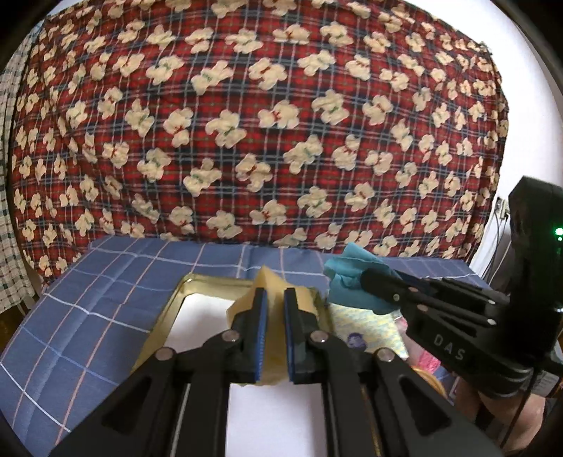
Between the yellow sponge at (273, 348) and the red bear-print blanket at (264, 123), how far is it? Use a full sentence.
The Euclidean distance from the red bear-print blanket at (264, 123) to the yellow sponge at (273, 348) measures 374mm.
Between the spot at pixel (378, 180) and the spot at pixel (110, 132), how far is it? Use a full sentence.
The Euclidean distance from the spot at pixel (110, 132) to the spot at pixel (378, 180) measures 614mm.
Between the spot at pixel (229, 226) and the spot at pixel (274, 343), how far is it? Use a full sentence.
The Euclidean distance from the spot at pixel (274, 343) to the spot at pixel (229, 226) measures 374mm.
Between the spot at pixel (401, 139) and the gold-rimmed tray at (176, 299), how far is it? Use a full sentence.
The Euclidean distance from the gold-rimmed tray at (176, 299) to the spot at pixel (401, 139) measures 555mm.
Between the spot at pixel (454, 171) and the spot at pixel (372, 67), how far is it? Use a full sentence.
The Euclidean distance from the spot at pixel (372, 67) to the spot at pixel (454, 171) measures 388mm.
